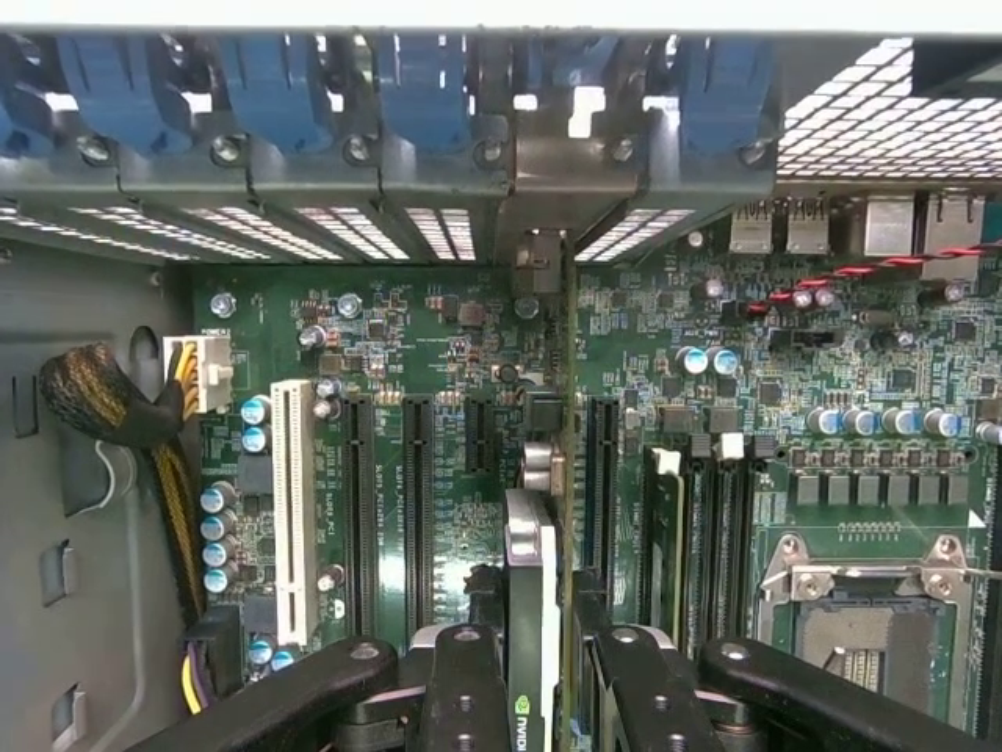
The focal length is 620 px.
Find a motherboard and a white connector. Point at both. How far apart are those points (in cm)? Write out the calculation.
Motherboard: at (785, 458), depth ≈ 21.1 cm
White connector: at (213, 368), depth ≈ 18.7 cm
Offset in the image plane ≈ 18.7 cm
Depth offset = 21.1 − 18.7 = 2.4 cm
Straight-line distance = √(offset in the image plane² + depth offset²) = √(18.7² + 2.4²) = 18.9 cm
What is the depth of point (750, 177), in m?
0.097
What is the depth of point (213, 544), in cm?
20.4
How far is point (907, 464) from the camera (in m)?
0.211
